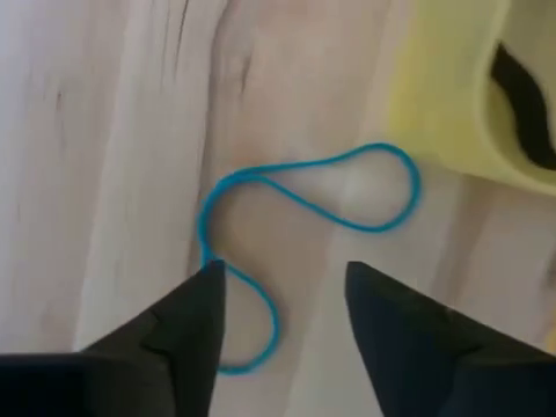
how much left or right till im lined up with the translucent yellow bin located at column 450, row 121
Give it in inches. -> right: 2.4
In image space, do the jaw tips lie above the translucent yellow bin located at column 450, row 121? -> no
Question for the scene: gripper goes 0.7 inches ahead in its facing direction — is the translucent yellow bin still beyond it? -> yes
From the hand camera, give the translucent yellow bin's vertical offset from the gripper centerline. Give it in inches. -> up: 1.6
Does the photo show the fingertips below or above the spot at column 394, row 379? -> above
